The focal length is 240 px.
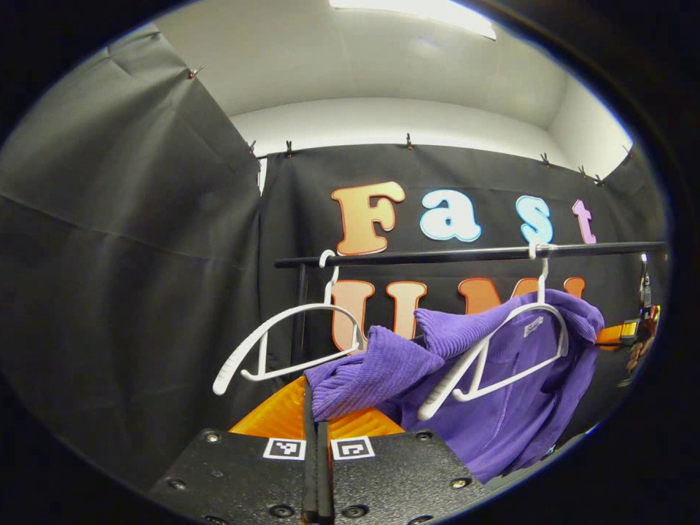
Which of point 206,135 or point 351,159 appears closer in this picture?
point 206,135

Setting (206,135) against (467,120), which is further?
(467,120)

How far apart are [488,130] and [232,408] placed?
2827 millimetres

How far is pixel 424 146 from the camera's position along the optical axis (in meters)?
0.904

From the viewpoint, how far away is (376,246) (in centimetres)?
85.5

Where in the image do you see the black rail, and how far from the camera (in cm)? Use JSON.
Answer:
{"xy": [471, 254], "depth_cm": 27.1}

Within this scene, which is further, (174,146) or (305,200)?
(305,200)

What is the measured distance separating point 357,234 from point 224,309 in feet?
1.827

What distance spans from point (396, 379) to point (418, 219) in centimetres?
81.5

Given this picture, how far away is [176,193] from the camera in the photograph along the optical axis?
427 mm

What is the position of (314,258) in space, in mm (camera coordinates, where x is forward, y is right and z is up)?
(362, -55, 7)

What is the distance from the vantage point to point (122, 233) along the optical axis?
0.871 feet

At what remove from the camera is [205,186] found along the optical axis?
1.826 ft

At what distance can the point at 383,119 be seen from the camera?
1717 mm

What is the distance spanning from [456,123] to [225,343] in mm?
2526

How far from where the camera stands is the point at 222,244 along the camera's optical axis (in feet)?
2.093

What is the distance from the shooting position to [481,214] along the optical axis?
2.573ft

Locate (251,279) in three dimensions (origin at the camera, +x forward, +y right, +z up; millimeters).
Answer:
(816, -366, -73)
